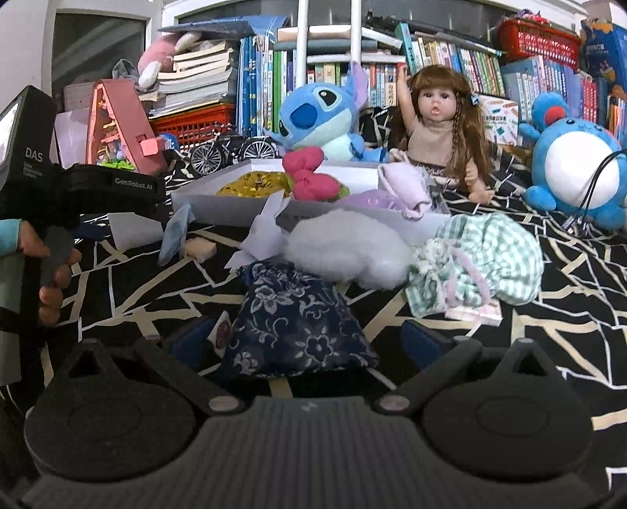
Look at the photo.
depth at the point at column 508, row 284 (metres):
0.152
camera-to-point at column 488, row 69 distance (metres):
0.461
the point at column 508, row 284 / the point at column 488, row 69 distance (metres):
0.586
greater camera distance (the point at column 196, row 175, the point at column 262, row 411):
point at column 196, row 175
